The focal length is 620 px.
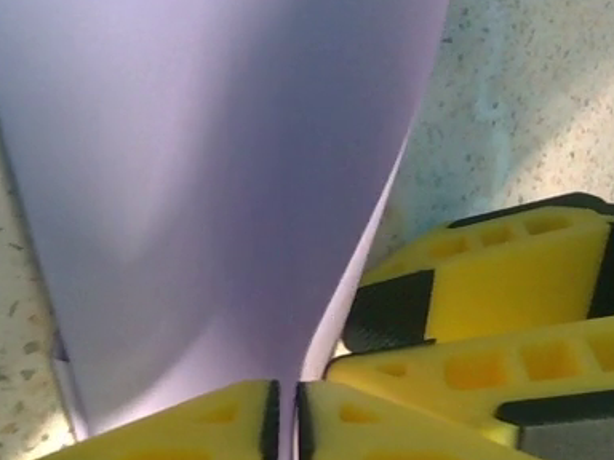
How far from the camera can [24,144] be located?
0.270 ft

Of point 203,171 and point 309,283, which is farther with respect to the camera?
point 309,283

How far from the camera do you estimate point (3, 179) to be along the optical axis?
0.081m

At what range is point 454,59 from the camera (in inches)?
6.61

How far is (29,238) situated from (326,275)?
6.9 centimetres

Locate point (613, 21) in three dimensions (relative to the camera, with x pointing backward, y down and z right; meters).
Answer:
(-0.266, -0.090, 0.132)

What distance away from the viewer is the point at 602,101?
273 millimetres

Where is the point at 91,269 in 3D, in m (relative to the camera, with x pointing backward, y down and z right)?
(-0.095, 0.006, -0.033)

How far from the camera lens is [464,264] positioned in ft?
0.472

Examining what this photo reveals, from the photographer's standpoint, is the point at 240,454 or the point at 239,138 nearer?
the point at 240,454

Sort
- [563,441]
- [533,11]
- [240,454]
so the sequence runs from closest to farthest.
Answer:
[240,454] < [563,441] < [533,11]

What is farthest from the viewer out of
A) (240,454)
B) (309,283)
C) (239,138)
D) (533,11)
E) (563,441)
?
(533,11)

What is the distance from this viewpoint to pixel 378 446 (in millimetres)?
72

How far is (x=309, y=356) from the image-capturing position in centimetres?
13.9

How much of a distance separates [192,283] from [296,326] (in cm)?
3.2

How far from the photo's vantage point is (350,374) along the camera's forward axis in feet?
0.377

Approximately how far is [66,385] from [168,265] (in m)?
0.025

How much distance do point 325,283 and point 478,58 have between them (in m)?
0.086

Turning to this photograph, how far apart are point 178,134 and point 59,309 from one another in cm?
3.3

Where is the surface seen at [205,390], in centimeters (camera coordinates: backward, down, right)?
(-11.7, 3.0, -1.9)

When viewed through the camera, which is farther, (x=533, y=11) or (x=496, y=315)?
(x=533, y=11)

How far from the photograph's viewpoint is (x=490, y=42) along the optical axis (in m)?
0.182

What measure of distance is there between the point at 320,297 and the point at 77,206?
2.51 inches
